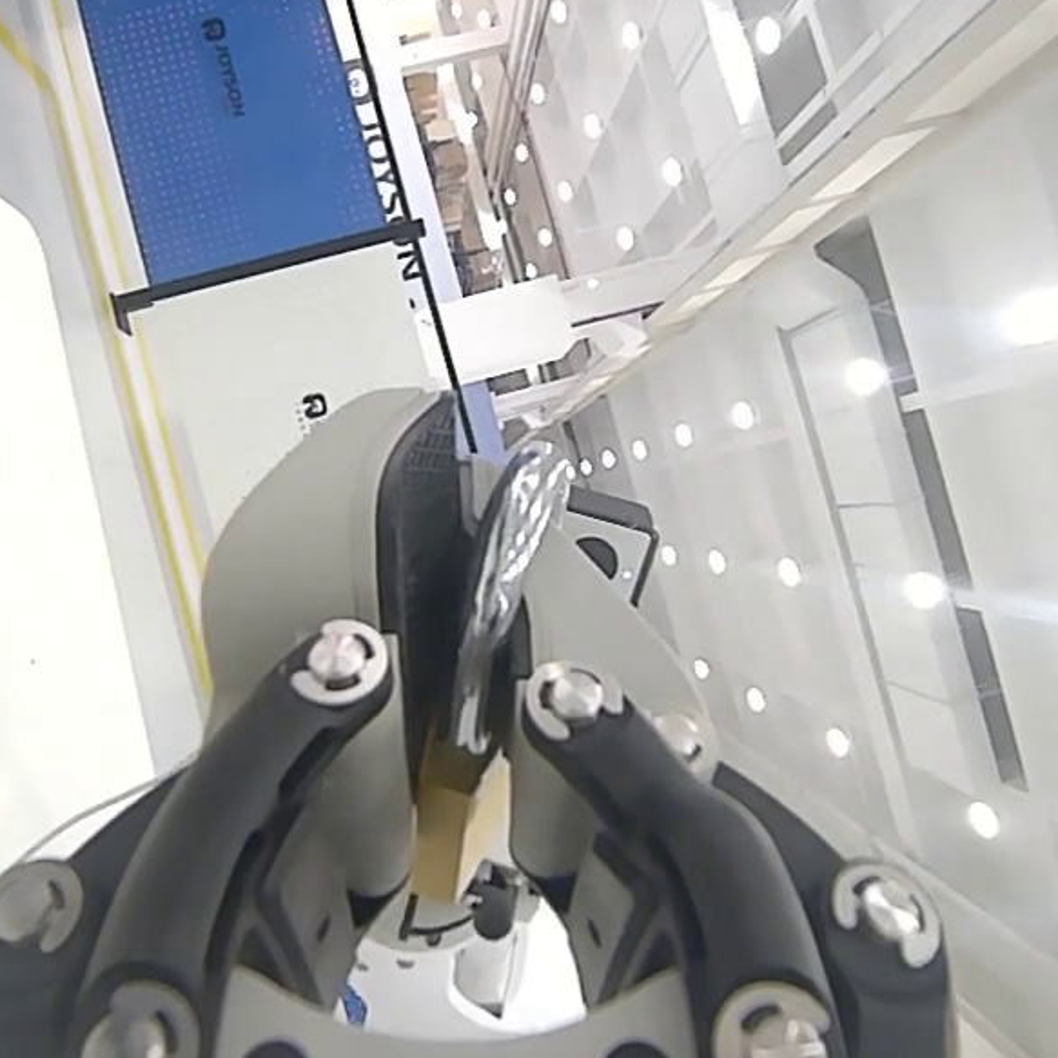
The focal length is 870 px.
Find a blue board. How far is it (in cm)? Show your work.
Position in the image: (220, 75)
Edges: (104, 103), (336, 44)
Span in the image = sqrt((336 - 104)^2 + (103 - 44)^2) = 239 px
Physical span ≈ 82.3 cm
Depth = focal length * physical span / span in the image = 870 * 82.3 / 239 = 299.6 cm
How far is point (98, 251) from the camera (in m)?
2.94
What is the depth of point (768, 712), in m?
8.86
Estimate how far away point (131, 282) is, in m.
3.00
